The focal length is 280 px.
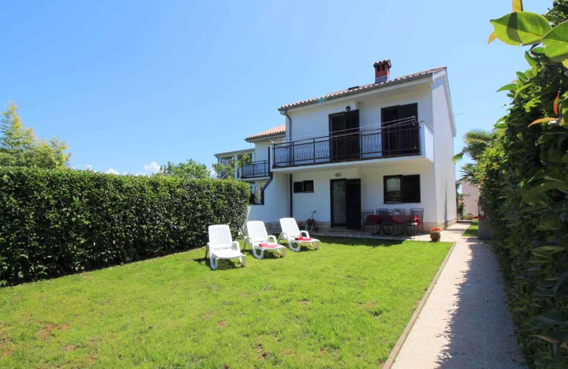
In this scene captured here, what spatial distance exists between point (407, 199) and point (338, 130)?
5214 millimetres

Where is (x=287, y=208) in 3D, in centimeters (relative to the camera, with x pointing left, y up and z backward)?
(-22, -143, -1720)

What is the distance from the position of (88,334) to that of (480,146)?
1982 centimetres

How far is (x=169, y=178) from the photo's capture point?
10078 millimetres

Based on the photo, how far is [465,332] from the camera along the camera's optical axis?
398 cm

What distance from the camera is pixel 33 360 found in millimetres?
3537

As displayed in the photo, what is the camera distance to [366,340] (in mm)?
3713

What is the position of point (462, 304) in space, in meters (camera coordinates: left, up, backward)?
(-3.17, -2.12, -5.02)

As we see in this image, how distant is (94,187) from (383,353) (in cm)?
816

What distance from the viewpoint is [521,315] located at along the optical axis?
294 cm

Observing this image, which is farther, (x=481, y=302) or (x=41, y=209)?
(x=41, y=209)

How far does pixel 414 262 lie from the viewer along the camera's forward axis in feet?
25.7

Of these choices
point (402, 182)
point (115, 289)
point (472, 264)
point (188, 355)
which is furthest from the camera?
point (402, 182)

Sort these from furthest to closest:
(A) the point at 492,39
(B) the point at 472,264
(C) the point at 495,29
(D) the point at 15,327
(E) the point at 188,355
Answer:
(B) the point at 472,264, (D) the point at 15,327, (E) the point at 188,355, (A) the point at 492,39, (C) the point at 495,29

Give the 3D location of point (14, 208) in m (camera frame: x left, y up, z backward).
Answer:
(6.15, -0.54, -6.46)

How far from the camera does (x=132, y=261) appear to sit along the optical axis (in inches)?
348

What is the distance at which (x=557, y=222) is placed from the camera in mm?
1386

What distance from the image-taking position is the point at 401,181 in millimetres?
14258

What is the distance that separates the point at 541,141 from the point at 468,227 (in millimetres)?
18662

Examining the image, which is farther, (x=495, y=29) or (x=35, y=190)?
(x=35, y=190)

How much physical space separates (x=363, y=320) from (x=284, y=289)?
198 cm

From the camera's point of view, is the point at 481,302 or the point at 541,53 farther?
the point at 481,302

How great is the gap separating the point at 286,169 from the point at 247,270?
29.0ft
